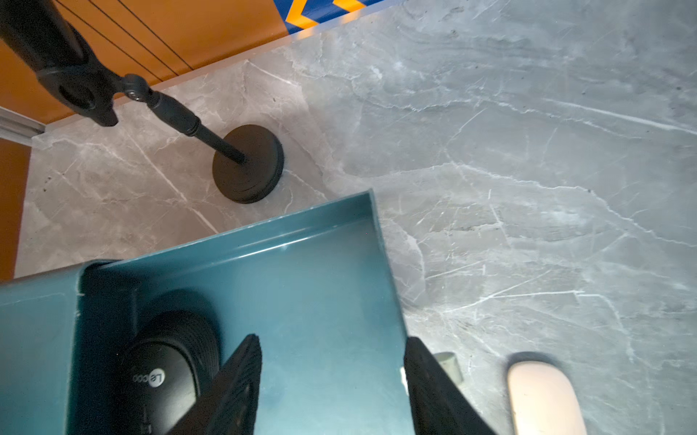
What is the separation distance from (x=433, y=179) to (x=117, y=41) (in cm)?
54.6

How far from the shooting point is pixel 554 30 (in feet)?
1.024

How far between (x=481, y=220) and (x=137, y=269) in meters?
0.329

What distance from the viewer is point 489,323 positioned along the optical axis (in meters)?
0.270

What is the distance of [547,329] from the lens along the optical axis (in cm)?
25.7

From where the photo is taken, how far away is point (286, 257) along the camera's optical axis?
0.183 metres

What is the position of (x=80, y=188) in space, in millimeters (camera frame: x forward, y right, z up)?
(464, -497, 42)

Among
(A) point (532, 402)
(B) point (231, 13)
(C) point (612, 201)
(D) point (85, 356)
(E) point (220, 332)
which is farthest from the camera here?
(B) point (231, 13)

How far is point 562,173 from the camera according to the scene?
0.280 metres

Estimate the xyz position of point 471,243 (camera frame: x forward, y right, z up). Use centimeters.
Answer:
(28.9, 15.4, -3.4)

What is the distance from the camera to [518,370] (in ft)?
0.813

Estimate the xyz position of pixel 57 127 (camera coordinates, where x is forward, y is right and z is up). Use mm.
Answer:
(514, -598, 166)

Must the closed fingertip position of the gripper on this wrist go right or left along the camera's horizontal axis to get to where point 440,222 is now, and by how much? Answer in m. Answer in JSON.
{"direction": "right", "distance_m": 0.122}

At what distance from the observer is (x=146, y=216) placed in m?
0.415

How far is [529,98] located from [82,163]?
0.759m

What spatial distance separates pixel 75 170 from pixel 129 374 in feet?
1.759

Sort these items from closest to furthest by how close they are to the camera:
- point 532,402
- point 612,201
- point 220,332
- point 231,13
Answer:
point 220,332 → point 532,402 → point 612,201 → point 231,13

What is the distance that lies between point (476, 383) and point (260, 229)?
0.906ft

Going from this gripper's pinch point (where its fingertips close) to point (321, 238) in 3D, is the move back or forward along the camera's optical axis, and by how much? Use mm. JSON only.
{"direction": "forward", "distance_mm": 89}

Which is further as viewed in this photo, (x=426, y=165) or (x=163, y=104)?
(x=426, y=165)

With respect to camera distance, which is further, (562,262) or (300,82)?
(300,82)

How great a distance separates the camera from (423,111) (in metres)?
0.334

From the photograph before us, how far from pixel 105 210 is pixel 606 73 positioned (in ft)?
2.521

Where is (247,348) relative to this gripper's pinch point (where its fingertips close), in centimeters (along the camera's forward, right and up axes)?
(-1.3, -3.2, 0.8)

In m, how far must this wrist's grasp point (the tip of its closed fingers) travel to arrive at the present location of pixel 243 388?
0.038

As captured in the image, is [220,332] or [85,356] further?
[220,332]

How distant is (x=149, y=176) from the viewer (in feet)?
1.410
